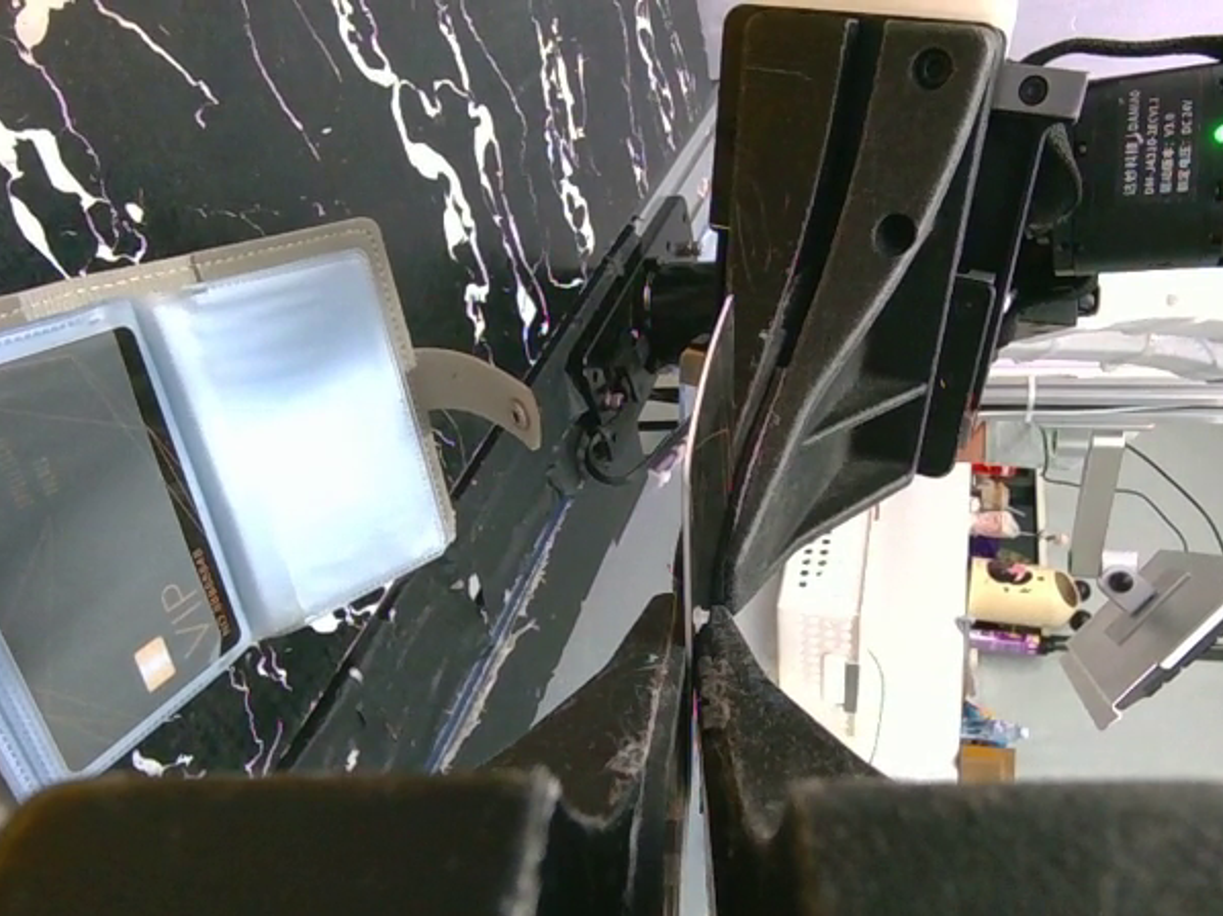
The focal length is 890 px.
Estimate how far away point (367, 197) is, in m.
0.29
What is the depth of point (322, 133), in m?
0.27
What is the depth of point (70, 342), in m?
0.18
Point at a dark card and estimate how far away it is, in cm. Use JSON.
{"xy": [39, 444], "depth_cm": 17.9}
